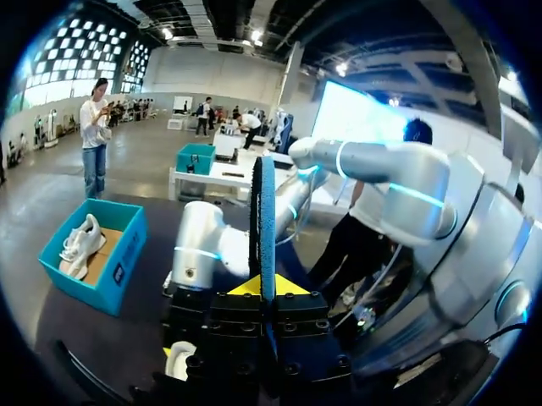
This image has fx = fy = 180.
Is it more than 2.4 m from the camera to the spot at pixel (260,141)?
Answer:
Yes
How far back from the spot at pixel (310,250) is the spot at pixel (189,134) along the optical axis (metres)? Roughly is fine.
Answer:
Depth-wise, the spot at pixel (189,134) exceeds the spot at pixel (310,250) by 3.7 m.
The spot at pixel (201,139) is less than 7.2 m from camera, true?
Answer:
Yes
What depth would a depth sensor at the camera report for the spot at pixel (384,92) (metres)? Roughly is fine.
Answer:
The estimated depth of the spot at pixel (384,92) from the camera is 5.0 m.
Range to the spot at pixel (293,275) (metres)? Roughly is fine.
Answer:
From the lens, the spot at pixel (293,275) is about 0.6 m away.
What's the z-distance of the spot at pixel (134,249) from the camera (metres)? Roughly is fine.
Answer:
The distance from the camera to the spot at pixel (134,249) is 0.5 m.
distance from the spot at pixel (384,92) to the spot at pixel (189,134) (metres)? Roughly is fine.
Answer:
The distance of the spot at pixel (384,92) from the spot at pixel (189,134) is about 7.8 m.
